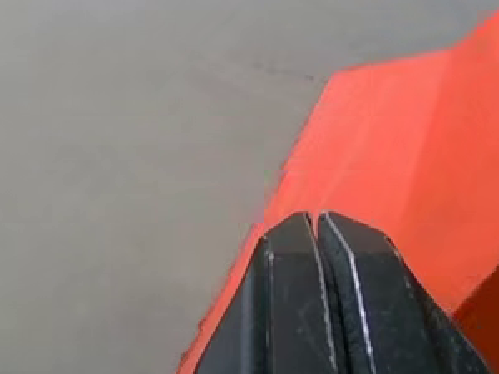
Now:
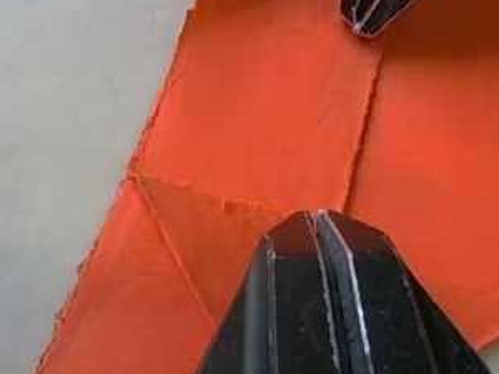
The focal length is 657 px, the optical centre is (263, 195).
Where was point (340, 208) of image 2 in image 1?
hidden
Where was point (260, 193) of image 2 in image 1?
hidden
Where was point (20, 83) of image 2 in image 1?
[173, 170]
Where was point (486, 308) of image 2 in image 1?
out of view
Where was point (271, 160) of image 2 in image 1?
hidden
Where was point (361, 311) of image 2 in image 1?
on the gripper
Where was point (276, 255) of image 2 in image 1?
on the gripper
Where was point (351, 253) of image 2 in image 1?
on the gripper
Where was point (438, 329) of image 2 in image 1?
on the gripper
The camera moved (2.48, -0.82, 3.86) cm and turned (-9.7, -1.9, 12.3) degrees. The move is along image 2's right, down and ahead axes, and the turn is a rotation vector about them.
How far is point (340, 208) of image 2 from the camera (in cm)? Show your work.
Match in image 1: hidden, so can't triangulate
Depth by eye ≈ 10.6 cm
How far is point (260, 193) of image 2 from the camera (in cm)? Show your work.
Match in image 1: hidden, so can't triangulate
Depth by eye ≈ 10.7 cm
